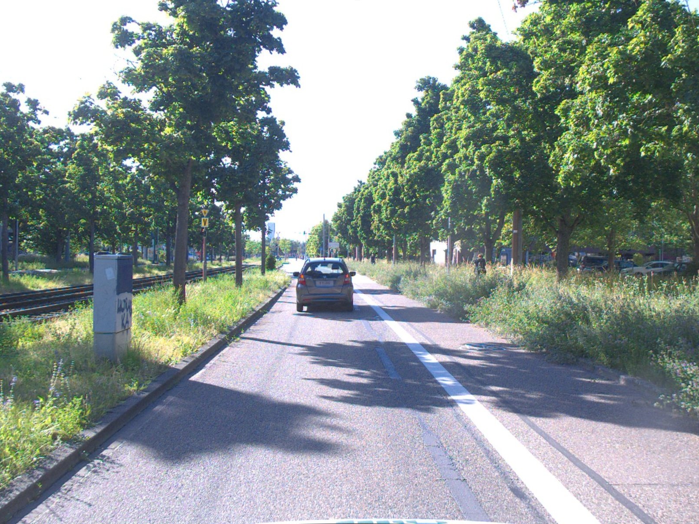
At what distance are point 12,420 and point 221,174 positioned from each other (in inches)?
748

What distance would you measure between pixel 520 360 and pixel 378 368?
92.4 inches

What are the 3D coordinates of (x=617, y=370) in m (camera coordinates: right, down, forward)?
(3.44, 1.33, 9.02)

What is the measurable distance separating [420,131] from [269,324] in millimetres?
35877

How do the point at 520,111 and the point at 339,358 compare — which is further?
the point at 520,111

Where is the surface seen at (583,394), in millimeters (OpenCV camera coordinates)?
(2698, 1449, 8107)

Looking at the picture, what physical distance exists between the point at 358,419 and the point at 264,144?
18772 mm

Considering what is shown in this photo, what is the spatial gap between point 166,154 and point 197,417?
7206 millimetres

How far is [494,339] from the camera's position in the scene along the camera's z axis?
13.6 m

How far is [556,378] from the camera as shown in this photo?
9.10 meters

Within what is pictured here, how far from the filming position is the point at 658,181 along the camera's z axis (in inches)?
1055

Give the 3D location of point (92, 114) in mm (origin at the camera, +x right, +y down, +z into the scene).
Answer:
(-4666, -2557, 12848)

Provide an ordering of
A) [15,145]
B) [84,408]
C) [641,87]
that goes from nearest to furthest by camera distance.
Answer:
1. [84,408]
2. [641,87]
3. [15,145]

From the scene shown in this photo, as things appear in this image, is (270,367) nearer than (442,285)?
Yes

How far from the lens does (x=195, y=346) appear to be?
1096cm

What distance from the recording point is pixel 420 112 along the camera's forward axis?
50.6 metres

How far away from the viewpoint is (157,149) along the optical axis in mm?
13818

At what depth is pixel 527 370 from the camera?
9.76 m

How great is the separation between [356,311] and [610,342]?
11797 millimetres

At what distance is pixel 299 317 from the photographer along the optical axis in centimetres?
1881

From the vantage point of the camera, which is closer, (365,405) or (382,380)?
(365,405)

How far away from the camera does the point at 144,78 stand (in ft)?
44.5

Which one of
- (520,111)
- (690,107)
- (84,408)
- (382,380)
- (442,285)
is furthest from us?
(520,111)
